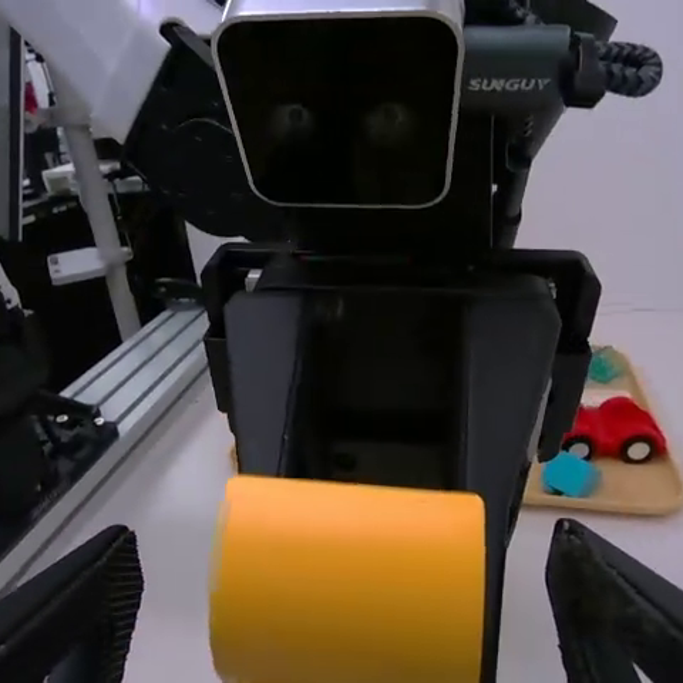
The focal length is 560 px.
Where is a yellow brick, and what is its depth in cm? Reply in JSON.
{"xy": [350, 584], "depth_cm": 6.2}
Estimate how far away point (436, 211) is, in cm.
12.9
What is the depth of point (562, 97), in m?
0.099
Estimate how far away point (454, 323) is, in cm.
12.0
